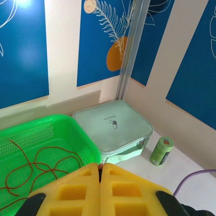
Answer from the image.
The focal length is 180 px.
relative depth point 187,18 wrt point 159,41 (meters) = -0.100
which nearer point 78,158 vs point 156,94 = point 78,158
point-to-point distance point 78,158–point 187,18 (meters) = 0.606
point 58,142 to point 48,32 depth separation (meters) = 0.113
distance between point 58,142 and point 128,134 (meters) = 0.256
